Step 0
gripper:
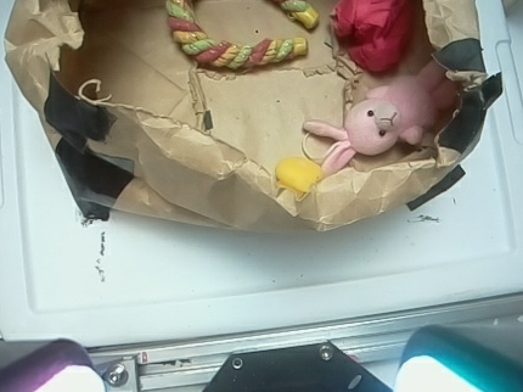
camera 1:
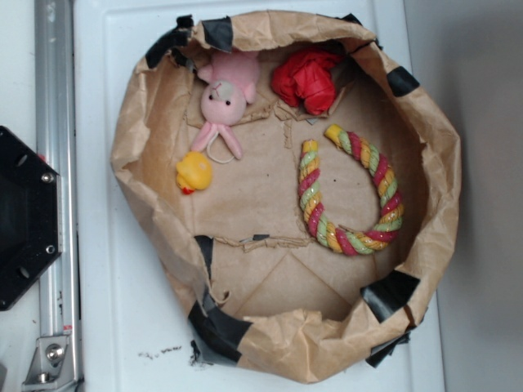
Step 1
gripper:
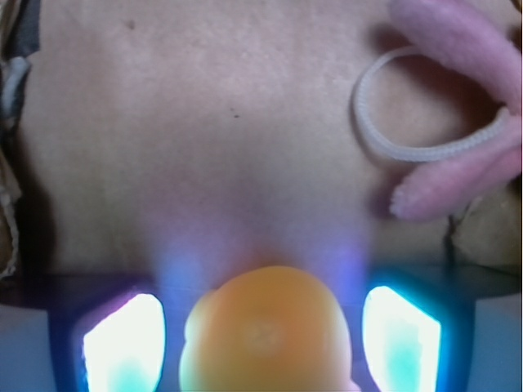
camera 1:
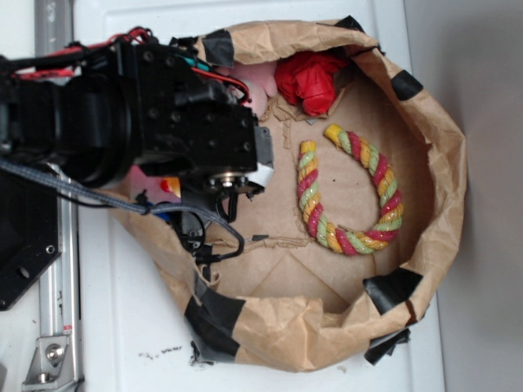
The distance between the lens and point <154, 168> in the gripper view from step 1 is 70 millimeters.
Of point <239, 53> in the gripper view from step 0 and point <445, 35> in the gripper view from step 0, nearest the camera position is point <445, 35> in the gripper view from step 0.
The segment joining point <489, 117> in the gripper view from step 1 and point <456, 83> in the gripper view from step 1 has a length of 13 millimeters.
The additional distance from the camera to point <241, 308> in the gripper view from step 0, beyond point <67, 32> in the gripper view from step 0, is 72 millimeters.
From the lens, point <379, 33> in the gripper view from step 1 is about 63 millimeters away.
